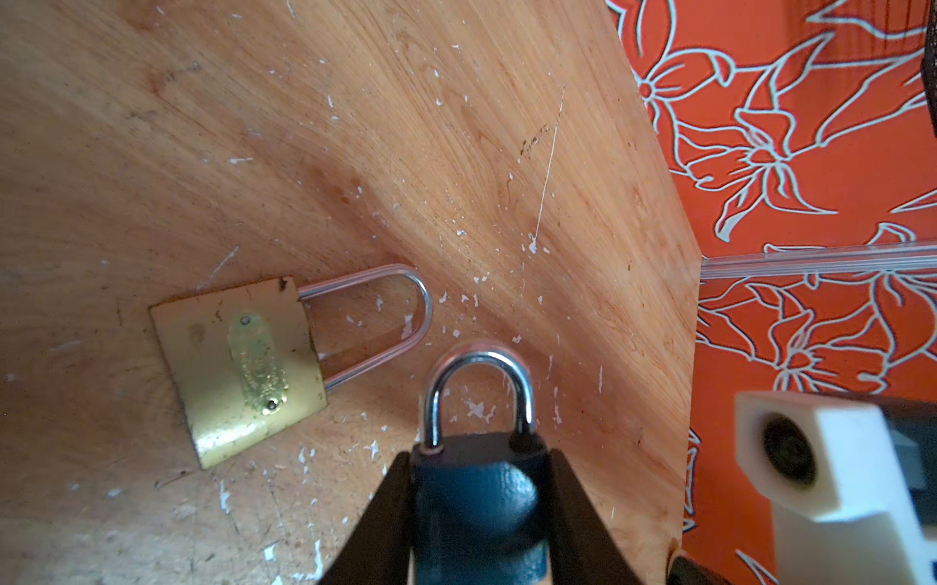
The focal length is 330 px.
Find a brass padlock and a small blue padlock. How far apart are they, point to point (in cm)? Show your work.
Brass padlock: at (235, 340), depth ≈ 12.1 cm
Small blue padlock: at (479, 476), depth ≈ 8.1 cm
Difference in the image plane ≈ 9.3 cm
Depth difference = 12.1 − 8.1 = 4.0 cm
Total distance = √(difference in the image plane² + depth difference²) = √(9.3² + 4.0²) = 10.1 cm
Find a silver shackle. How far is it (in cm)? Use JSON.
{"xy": [470, 352], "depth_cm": 8.7}
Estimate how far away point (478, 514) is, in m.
0.081
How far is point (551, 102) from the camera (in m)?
0.318
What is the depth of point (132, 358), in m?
0.113
